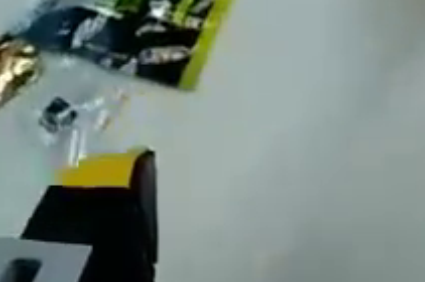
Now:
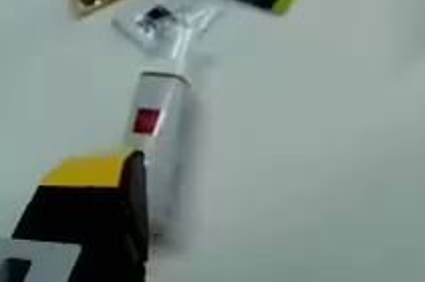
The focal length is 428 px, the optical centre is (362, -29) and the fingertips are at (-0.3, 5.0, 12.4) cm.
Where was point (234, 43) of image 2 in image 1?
[146, 130]
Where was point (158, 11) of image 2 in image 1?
[57, 104]
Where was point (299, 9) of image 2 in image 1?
[211, 76]
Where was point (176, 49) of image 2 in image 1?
[76, 158]
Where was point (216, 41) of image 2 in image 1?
[124, 132]
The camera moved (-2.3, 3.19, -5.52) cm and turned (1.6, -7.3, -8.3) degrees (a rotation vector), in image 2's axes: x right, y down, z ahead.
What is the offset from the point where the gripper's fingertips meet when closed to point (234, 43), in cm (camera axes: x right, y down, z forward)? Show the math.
Match in image 1: (146, 130)
Lens distortion: too large to triangulate
Depth by eye: about 26.5 cm
Right of the camera: about -8.3 cm
Down from the camera: about 4.6 cm
From the fingertips = (right, down, depth) - fingertips = (-8.3, 4.6, 26.5) - (-0.3, 5.0, 12.4) = (-8.0, -0.4, 14.1) cm
Between the fingers? no
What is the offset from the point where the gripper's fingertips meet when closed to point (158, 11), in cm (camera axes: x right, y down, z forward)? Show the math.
Match in image 1: (57, 104)
Lens distortion: too large to triangulate
Depth by eye: about 27.4 cm
Right of the camera: about -14.3 cm
Down from the camera: about 2.7 cm
From the fingertips = (right, down, depth) - fingertips = (-14.3, 2.7, 27.4) - (-0.3, 5.0, 12.4) = (-14.0, -2.3, 15.0) cm
Between the fingers? no
